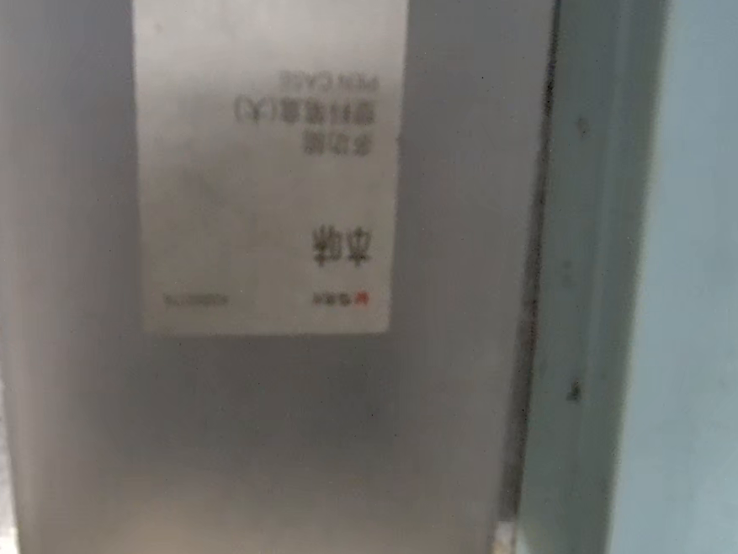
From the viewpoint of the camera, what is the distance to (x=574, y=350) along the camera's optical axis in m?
0.10

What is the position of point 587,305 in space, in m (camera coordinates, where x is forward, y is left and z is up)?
(0.099, -0.034, -0.004)

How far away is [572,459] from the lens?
0.10 m

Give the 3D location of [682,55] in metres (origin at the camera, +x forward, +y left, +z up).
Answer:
(0.084, -0.040, 0.027)

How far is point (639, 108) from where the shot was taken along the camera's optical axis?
3.47 inches

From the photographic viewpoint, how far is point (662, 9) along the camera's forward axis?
3.31 inches

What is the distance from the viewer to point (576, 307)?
0.332ft

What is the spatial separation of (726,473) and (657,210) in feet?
0.13

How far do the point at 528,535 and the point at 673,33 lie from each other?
0.08 m

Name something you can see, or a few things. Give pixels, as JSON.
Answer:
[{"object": "frosted case", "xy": [264, 458]}]

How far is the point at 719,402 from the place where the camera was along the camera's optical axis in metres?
0.09

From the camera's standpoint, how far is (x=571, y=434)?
0.334ft

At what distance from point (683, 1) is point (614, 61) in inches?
0.45

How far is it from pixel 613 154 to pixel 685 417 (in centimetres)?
3.7

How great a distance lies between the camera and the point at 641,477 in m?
0.09
